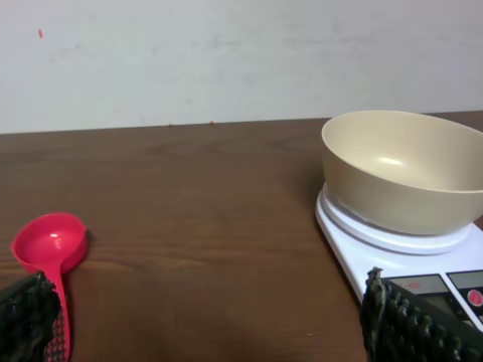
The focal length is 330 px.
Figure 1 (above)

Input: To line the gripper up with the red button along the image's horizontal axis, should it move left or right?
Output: right
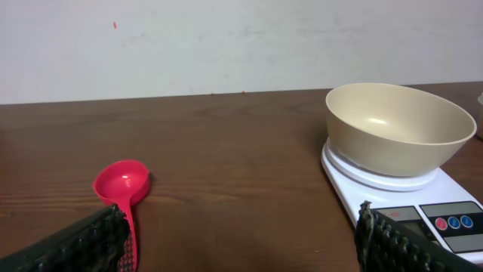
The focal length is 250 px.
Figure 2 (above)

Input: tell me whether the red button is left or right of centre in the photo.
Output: right
